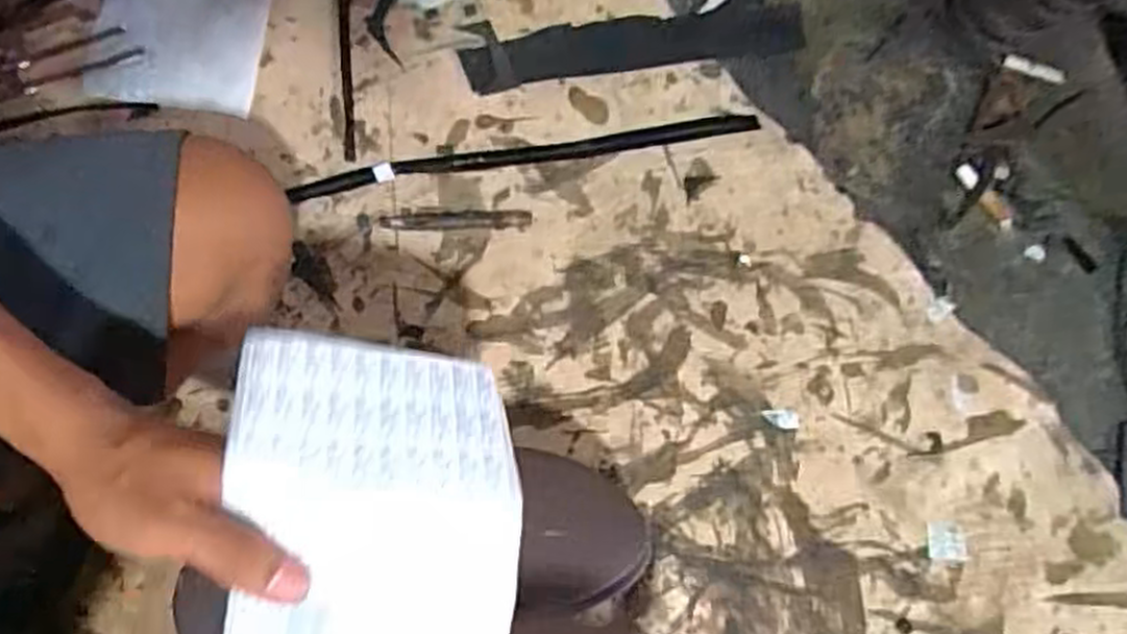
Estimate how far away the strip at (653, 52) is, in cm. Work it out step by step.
Endpoints: (463, 67), (802, 22)
Real size ≈ 25.4 cm
Apparent size = √((802 − 463)² + (67 − 22)²) = 342 px
Focal length ≈ 820 px
Depth = focal length × real size / apparent size = 820 × 25.4 / 342 = 60.9 cm
